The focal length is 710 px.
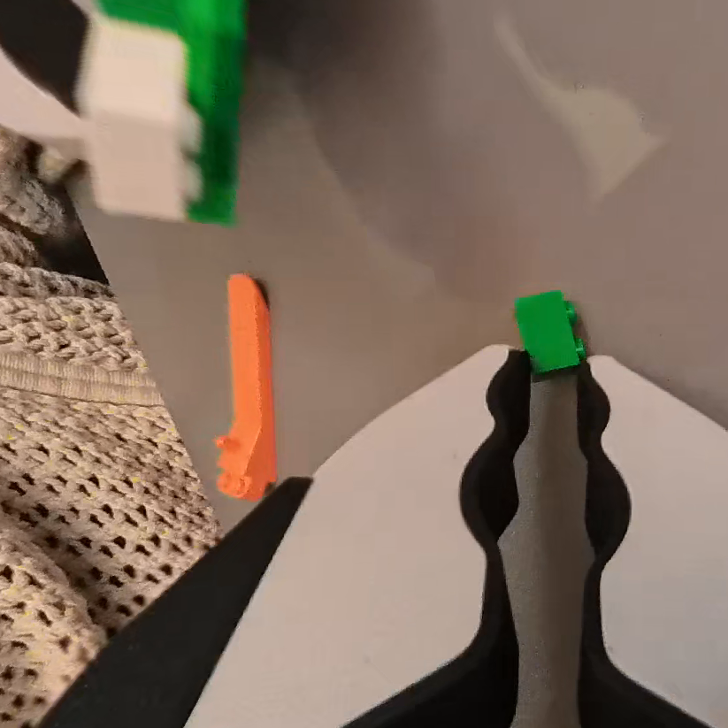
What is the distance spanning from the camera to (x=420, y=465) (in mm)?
97

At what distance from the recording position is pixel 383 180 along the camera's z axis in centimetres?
19.3

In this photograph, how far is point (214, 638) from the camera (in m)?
0.08

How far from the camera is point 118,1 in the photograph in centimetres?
10.0

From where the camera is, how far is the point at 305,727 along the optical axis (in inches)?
2.59

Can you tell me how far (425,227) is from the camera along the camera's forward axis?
0.18 m

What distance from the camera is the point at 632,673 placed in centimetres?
6.3

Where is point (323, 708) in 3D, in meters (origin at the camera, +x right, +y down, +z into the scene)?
(-0.003, 0.032, 0.067)

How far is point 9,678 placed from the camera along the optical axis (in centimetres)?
25.8

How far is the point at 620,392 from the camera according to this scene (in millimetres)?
106
